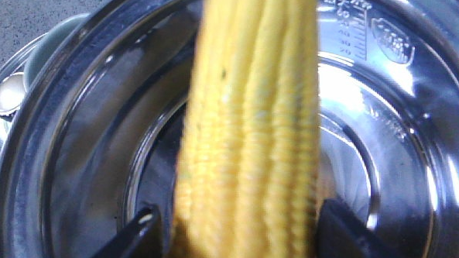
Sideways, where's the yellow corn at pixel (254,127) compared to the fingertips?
right 0.4cm
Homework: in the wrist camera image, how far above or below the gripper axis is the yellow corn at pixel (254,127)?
up 3.3cm
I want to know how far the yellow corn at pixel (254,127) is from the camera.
10.8cm
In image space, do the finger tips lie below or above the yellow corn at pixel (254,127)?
below
